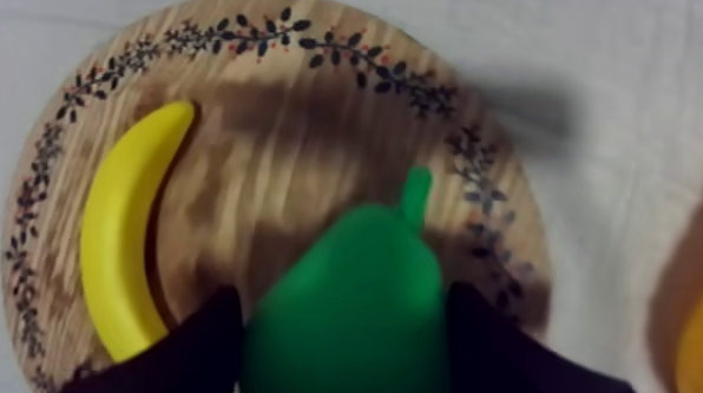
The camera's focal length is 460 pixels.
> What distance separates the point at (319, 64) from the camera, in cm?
The camera is 20.5cm from the point at (319, 64).
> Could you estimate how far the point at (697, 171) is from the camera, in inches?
Close to 7.6in.
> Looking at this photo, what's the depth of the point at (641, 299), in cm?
Close to 19.5cm.
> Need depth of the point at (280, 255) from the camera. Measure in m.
That's 0.212m.
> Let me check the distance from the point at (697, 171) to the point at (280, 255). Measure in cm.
approx 22.2cm
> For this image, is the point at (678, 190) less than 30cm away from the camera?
Yes.
